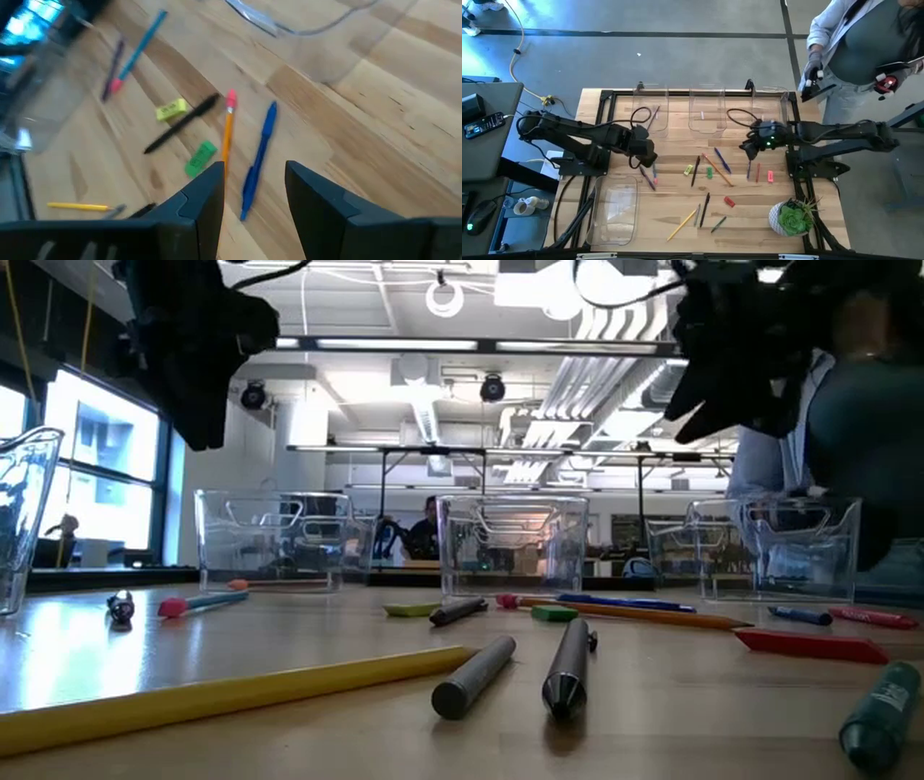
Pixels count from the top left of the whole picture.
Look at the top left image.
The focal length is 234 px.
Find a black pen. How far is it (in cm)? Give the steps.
Pixel: (180, 124)
Opposite edges: (145, 154), (220, 94)
Size in the image = √((220 − 145)² + (154 − 94)²) = 96 px
True size ≈ 14.4 cm
Depth = focal length × true size / size in the image = 234 × 14.4 / 96 = 35.1 cm
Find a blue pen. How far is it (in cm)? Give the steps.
Pixel: (257, 163)
Opposite edges: (240, 220), (273, 101)
Size in the image = √((273 − 240)² + (220 − 101)²) = 123 px
True size ≈ 14.1 cm
Depth = focal length × true size / size in the image = 234 × 14.1 / 123 = 26.8 cm
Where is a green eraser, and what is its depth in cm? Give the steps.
Pixel: (200, 156)
Opposite edges: (188, 174), (212, 144)
Size in the image = √((212 − 188)² + (174 − 144)²) = 38 px
True size ≈ 5.1 cm
Depth = focal length × true size / size in the image = 234 × 5.1 / 38 = 31.4 cm
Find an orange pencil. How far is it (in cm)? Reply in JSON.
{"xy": [227, 137], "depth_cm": 29.4}
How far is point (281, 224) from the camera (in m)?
0.242
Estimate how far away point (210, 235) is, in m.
0.072
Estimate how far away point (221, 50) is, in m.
0.340
